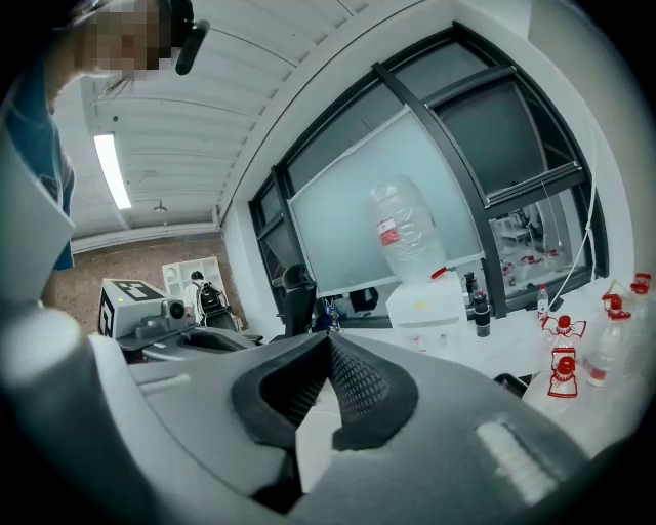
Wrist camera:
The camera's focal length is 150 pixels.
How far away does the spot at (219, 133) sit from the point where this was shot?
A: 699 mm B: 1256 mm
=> B
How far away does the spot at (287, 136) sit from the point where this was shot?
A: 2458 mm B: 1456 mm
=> B
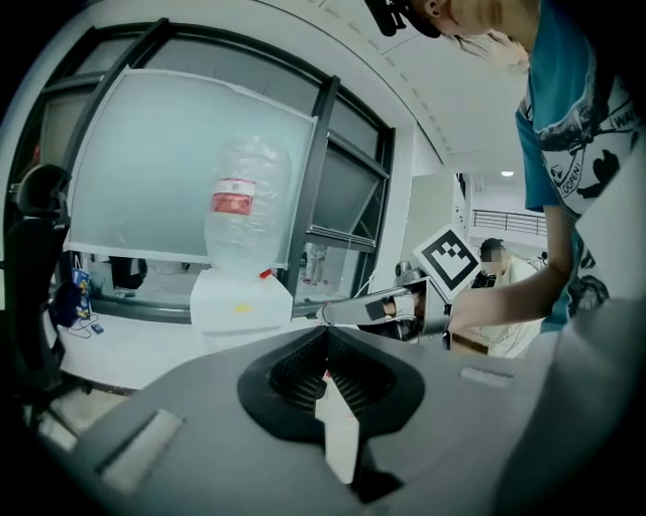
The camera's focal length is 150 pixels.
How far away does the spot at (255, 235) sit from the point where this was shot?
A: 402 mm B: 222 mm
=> A
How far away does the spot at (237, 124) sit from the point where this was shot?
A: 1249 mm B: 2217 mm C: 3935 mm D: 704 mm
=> D
